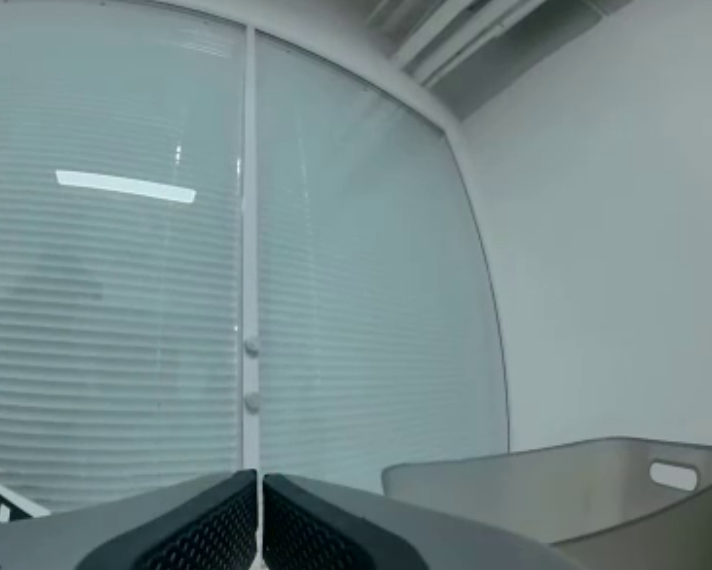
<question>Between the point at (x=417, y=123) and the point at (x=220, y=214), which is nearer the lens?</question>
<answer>Should be the point at (x=220, y=214).</answer>
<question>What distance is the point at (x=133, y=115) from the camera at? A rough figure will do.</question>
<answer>About 509 millimetres from the camera.</answer>
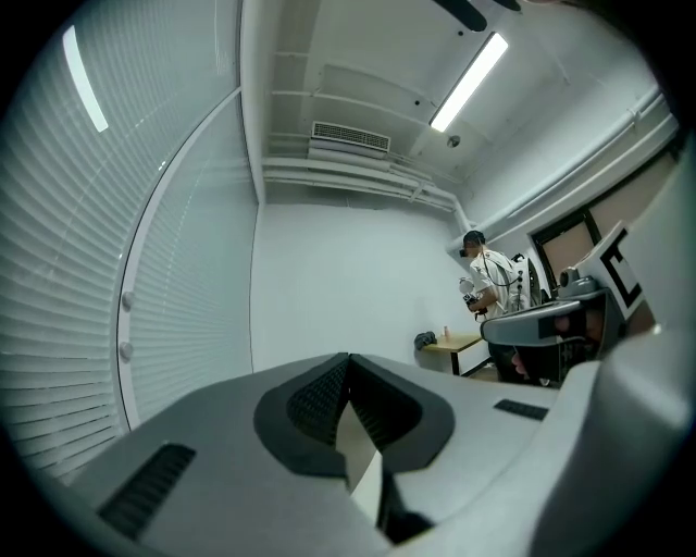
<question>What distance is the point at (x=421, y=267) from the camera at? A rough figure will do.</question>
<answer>About 2189 millimetres from the camera.</answer>
